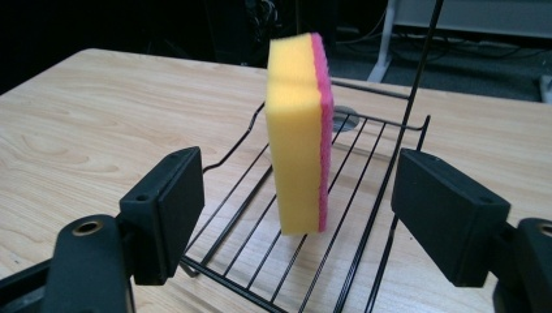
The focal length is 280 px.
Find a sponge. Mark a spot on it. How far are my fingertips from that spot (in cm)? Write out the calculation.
Where the fingertips would meet: at (297, 172), depth ≈ 11.2 cm
Sponge: at (300, 98), depth ≈ 12.3 cm
Ahead = object depth - fingertip depth = 12.3 - 11.2 = 1.1 cm
Right of the fingertips ≈ 0.2 cm
Down from the fingertips ≈ -3.2 cm
Straight-line distance = √(ahead² + right² + down²) = √(1.1² + 0.2² + (-3.2)²) = 3.4 cm
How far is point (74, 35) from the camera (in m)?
1.15
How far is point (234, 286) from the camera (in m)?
0.17
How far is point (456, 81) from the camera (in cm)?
139.2
